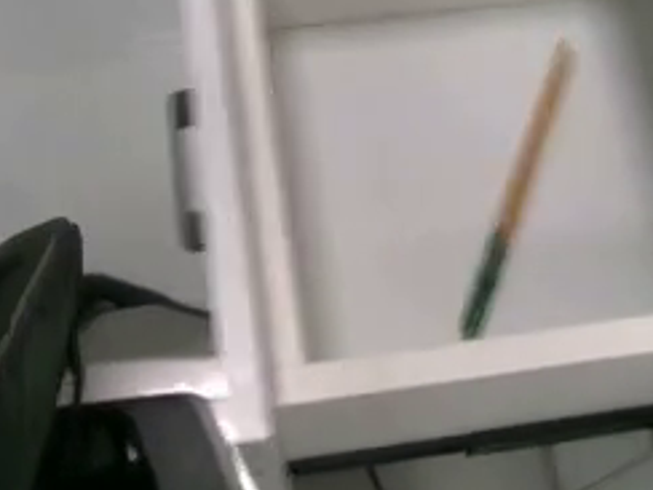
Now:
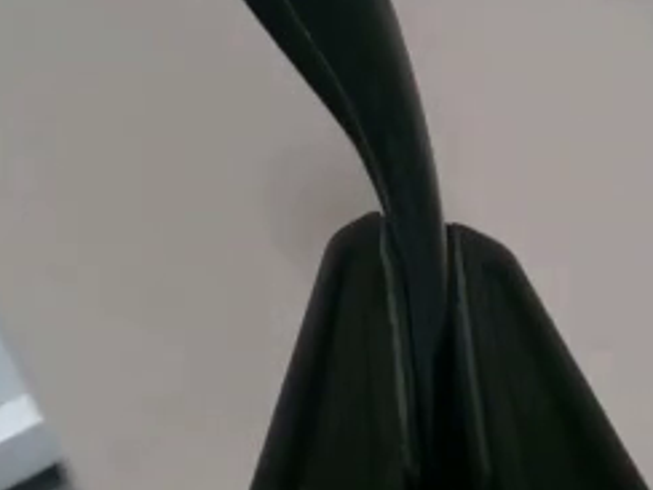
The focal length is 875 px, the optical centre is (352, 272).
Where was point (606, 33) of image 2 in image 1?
out of view
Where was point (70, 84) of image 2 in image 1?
out of view
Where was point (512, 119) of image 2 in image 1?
out of view
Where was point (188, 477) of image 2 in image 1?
out of view
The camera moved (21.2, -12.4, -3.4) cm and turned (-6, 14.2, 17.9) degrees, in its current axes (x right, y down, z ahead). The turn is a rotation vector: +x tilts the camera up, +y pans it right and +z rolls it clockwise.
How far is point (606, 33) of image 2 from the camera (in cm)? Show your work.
In image 1: out of view, so can't triangulate
Depth ~ 26.8 cm
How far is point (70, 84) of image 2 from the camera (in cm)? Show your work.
In image 1: out of view, so can't triangulate
Depth ~ 22.3 cm
